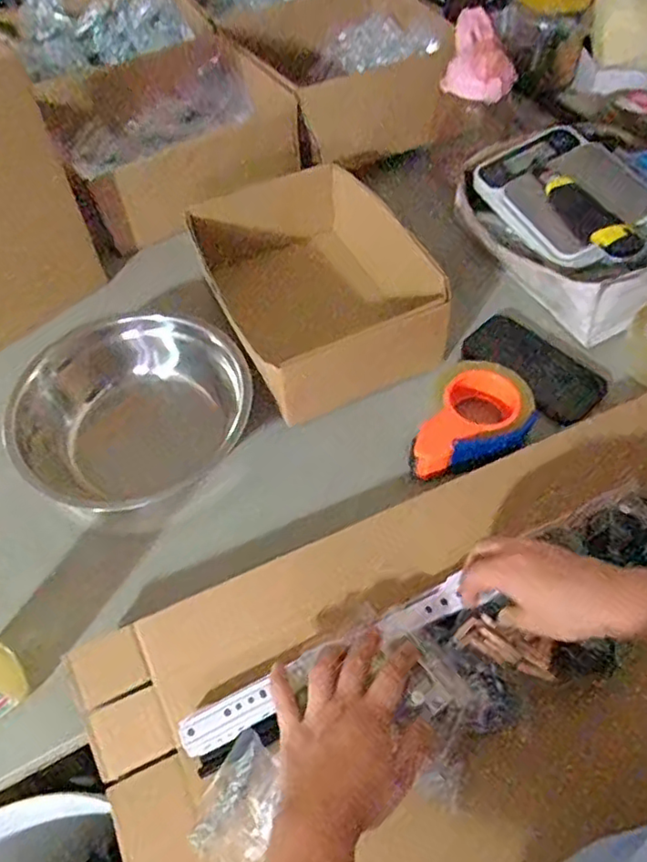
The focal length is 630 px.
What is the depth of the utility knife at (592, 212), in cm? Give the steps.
Edges: (543, 182), (634, 254)
True size across the view: about 13.6 cm
Apparent size = sqrt((634 - 543)^2 + (254 - 182)^2) = 116 px
Distance = focal length * true size / apparent size = 630 * 13.6 / 116 = 73.9 cm
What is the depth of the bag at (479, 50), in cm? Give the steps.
Edges: (480, 6), (480, 102)
True size across the view: about 12.9 cm
Apparent size = 102 - 6 = 96 px
Distance = focal length * true size / apparent size = 630 * 12.9 / 96 = 84.7 cm
